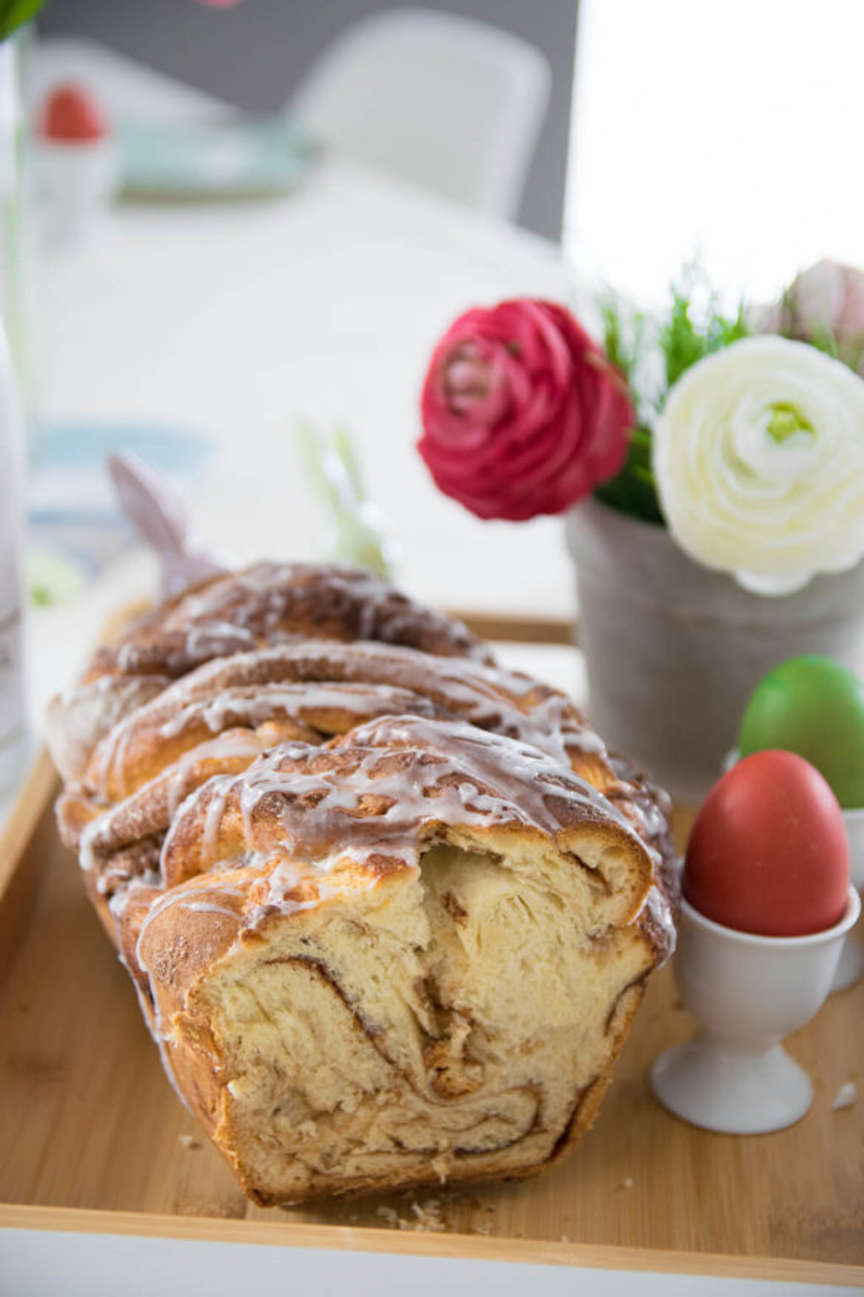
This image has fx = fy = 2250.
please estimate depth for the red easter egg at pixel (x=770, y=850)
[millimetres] 572 millimetres
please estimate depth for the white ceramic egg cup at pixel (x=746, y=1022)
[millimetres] 586 millimetres
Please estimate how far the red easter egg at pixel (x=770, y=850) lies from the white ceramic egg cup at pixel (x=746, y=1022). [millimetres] 48 millimetres
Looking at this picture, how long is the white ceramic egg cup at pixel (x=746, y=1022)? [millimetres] 72 millimetres
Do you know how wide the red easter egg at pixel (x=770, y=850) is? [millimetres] 41 millimetres
